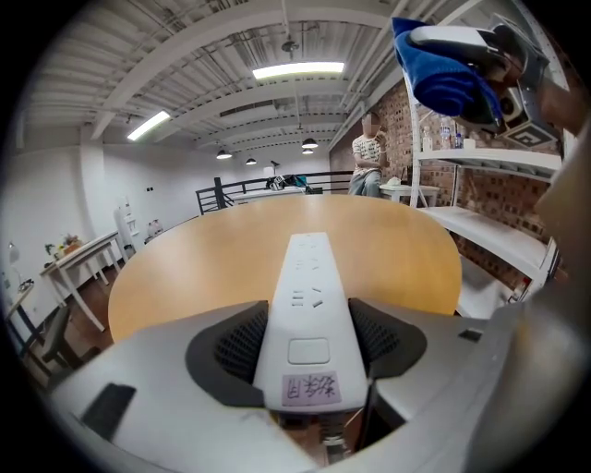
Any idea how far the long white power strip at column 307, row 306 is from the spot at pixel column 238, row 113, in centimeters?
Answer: 377.7 centimeters.
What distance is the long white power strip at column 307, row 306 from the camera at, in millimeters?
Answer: 85 millimeters.
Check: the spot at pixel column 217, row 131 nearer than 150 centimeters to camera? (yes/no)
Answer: No.
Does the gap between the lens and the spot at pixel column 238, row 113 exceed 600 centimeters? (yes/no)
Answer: No.
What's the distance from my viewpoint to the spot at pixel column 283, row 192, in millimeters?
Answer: 1296 millimeters.
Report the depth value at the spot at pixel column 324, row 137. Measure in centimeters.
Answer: 421.0 centimeters.
